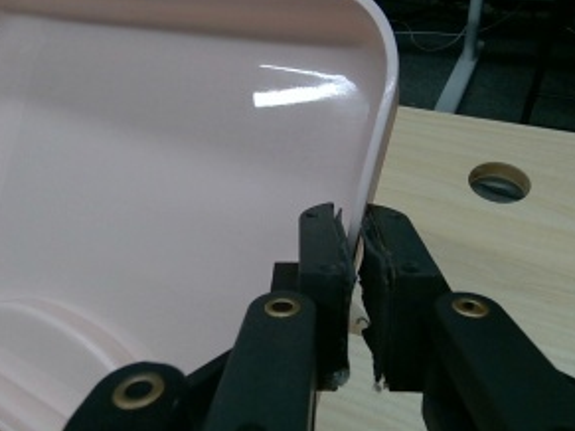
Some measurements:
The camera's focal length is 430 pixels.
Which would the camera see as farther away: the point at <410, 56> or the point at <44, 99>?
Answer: The point at <410, 56>.
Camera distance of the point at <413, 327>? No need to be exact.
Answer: Around 8 cm.
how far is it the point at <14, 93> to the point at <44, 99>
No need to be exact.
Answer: Around 2 cm.
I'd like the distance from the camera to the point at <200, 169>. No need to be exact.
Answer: Around 16 cm.
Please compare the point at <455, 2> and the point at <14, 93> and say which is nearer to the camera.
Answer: The point at <14, 93>.
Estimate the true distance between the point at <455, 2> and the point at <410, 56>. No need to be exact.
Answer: Around 38 cm.
